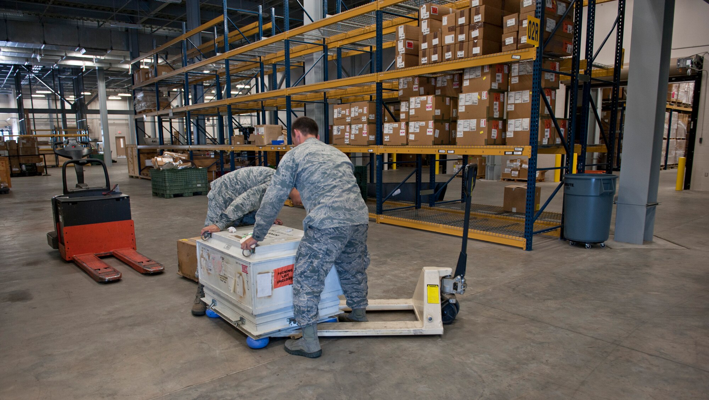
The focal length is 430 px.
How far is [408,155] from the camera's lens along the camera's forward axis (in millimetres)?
25094

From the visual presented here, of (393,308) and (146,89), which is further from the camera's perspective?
(146,89)

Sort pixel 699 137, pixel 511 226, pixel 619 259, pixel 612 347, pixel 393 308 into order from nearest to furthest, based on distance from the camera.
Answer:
pixel 612 347 → pixel 393 308 → pixel 619 259 → pixel 511 226 → pixel 699 137

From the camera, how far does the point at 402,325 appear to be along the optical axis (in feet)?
11.3

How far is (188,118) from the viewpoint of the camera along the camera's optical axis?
15906 mm

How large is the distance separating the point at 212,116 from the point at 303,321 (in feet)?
62.8

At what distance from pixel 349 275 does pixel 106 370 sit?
72.2 inches

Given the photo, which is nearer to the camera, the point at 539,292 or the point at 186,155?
the point at 539,292

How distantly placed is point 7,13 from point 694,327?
72.1 ft

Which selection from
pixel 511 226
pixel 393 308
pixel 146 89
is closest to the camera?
pixel 393 308

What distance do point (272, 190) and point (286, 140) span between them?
779 centimetres

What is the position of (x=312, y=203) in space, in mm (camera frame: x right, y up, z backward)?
(-305, -27, -3160)

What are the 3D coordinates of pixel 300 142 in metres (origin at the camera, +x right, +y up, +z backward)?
(-0.42, 0.45, -3.37)

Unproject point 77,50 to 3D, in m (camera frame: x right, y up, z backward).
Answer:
(-12.15, 6.54, -18.88)

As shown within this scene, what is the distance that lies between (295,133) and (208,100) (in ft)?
116

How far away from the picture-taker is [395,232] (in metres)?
7.38

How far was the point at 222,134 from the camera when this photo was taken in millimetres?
14891

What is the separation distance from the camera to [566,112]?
39.4 feet

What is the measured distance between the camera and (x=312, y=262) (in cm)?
310

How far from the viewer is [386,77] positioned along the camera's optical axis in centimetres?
757

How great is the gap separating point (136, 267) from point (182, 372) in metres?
2.85

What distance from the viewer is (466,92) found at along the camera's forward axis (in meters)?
6.56

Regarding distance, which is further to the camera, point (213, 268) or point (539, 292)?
point (539, 292)
